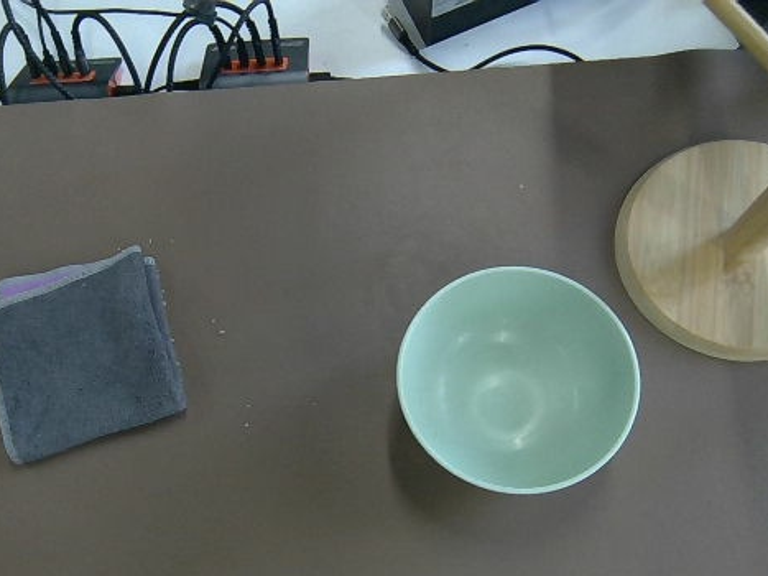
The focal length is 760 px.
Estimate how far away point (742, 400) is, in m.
0.470
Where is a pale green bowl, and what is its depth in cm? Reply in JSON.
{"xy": [520, 385], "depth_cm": 47.5}
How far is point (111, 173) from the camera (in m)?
0.559
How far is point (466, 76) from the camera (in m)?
0.547
